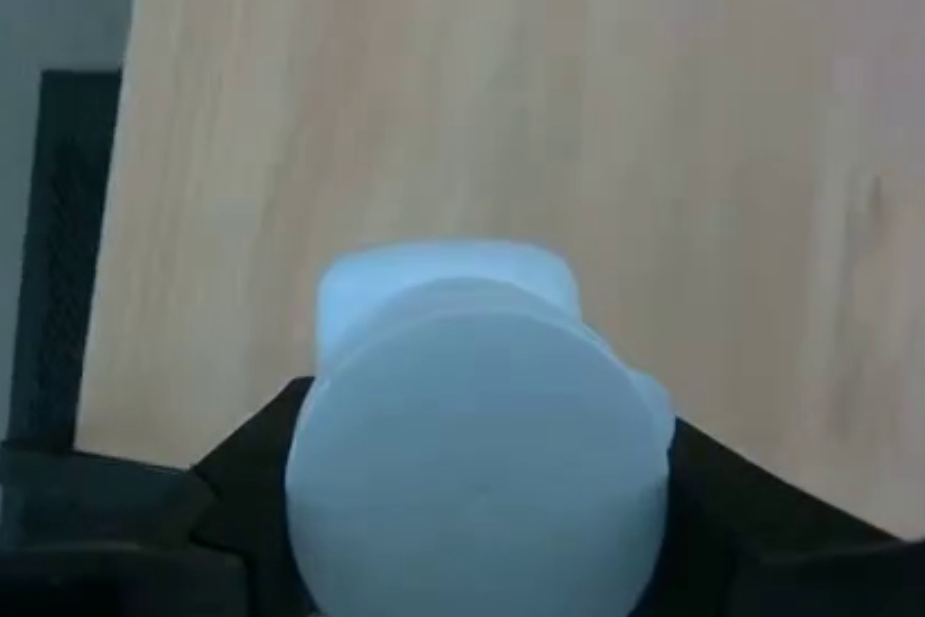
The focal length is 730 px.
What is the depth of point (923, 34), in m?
0.32
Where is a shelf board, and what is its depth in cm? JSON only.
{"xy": [591, 79], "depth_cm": 19.5}
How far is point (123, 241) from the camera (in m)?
0.21
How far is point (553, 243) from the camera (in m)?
0.20
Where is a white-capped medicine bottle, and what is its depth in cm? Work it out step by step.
Pixel: (478, 480)
Edges: (288, 459), (667, 459)
Size in pixels = 667 - 288 = 379 px
Physical size: about 4.0 cm
Distance from the camera = focal length * physical size / size in pixels = 730 * 4.0 / 379 = 7.7 cm
